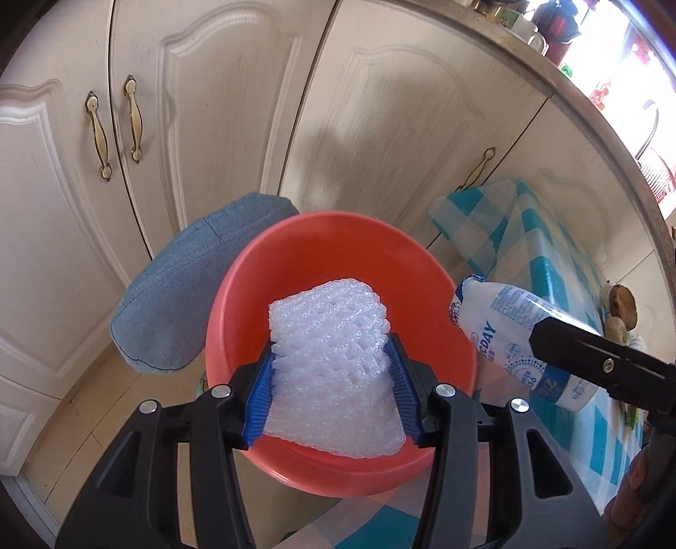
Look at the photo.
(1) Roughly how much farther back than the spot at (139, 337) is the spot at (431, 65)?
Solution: 12.6 centimetres
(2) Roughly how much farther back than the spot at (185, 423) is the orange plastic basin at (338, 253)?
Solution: 20.9 centimetres
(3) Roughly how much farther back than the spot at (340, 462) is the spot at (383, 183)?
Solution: 41.9 centimetres
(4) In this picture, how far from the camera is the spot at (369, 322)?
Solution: 11.6 centimetres
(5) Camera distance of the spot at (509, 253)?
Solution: 25.4 centimetres
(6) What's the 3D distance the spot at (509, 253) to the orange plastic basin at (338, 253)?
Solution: 20.3 centimetres
